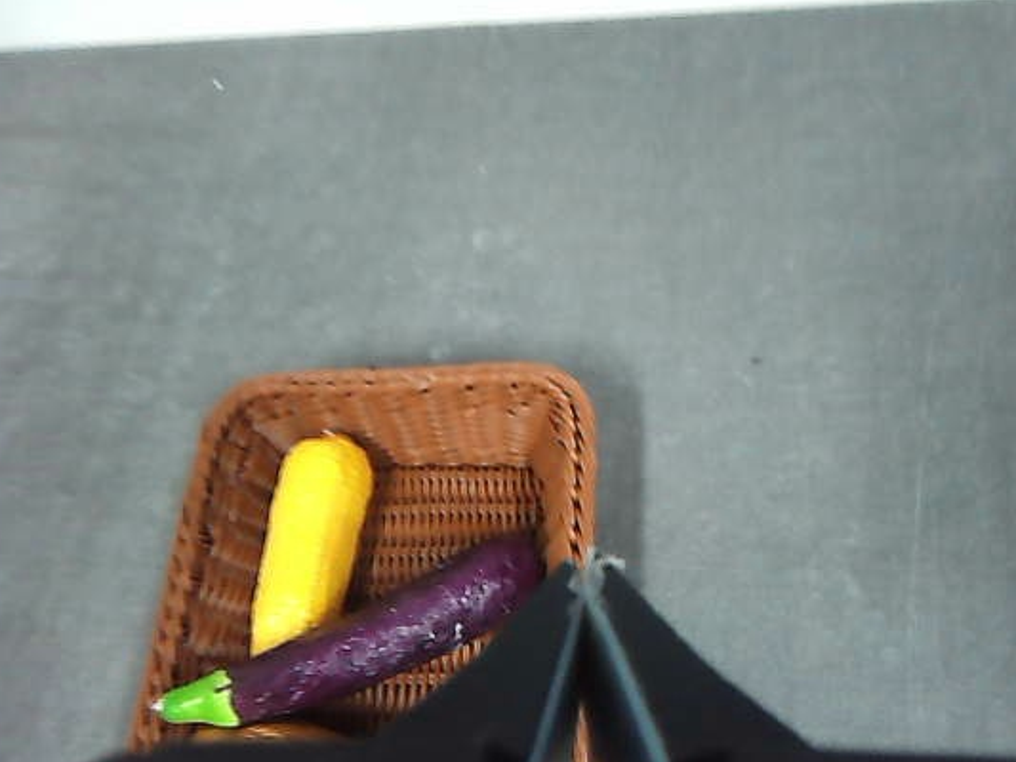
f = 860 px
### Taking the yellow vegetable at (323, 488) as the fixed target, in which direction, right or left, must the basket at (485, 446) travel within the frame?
Left.

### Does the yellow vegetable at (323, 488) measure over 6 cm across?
Nope.

